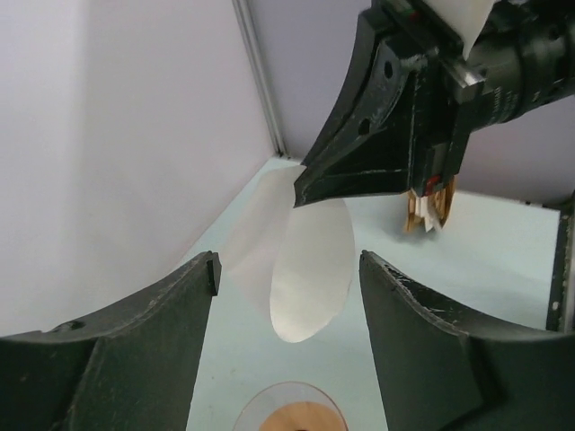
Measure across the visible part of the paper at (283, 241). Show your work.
Actual size: about 9.5 cm
Opposite edges: (247, 205), (344, 301)
Size in pixels = sqrt((344 - 247)^2 + (301 - 205)^2) = 136 px
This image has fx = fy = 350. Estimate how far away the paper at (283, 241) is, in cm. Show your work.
Distance from the camera = focal length * actual size / size in pixels = 350 * 9.5 / 136 = 24.4 cm
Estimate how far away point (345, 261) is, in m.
0.246
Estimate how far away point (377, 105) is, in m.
0.179
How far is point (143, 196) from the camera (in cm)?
70.1
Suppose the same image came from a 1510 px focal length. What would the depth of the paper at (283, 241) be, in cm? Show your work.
Distance from the camera = focal length * actual size / size in pixels = 1510 * 9.5 / 136 = 105.5 cm
